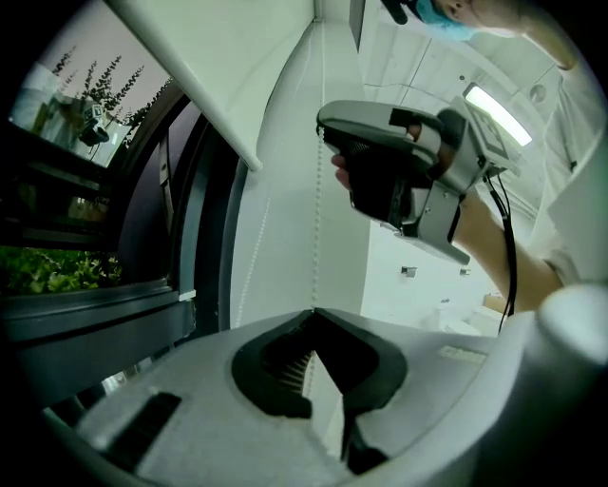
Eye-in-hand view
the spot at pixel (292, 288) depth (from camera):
23 centimeters
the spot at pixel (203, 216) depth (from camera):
21 centimeters
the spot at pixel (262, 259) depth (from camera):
23 centimeters
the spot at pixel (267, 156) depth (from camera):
24 centimeters
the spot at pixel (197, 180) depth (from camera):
17 centimeters
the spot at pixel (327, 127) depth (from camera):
11 centimeters
